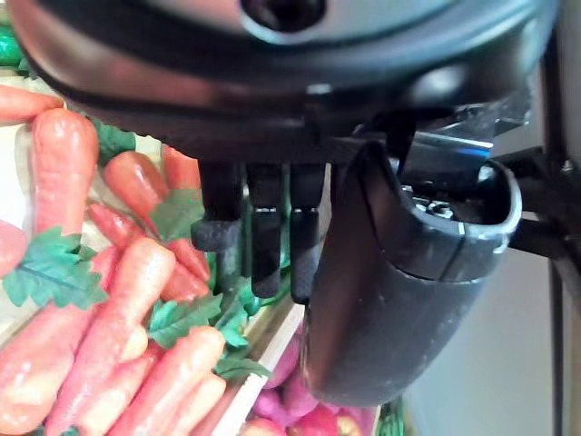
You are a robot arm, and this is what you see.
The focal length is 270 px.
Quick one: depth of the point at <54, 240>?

Approximately 19.8 cm

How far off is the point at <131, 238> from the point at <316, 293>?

Approximately 23.9 cm

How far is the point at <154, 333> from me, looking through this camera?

Approximately 25.2 cm

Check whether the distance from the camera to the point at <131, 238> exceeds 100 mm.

Yes

